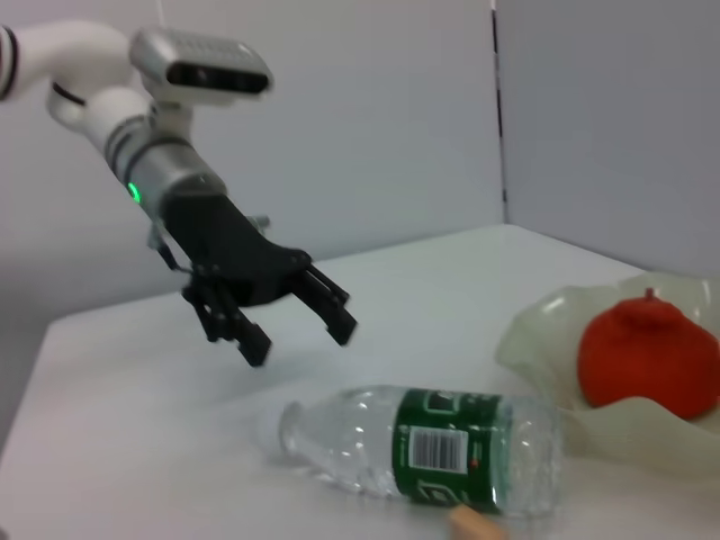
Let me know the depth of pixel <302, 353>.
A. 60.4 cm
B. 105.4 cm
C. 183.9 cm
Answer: A.
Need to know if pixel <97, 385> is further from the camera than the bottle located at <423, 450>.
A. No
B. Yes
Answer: B.
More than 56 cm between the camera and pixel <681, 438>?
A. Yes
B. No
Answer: B.
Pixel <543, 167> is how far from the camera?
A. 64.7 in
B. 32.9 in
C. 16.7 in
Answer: B.
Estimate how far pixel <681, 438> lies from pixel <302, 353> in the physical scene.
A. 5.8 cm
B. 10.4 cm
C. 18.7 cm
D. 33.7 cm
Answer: D.
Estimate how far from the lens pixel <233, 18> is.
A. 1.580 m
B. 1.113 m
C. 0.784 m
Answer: C.
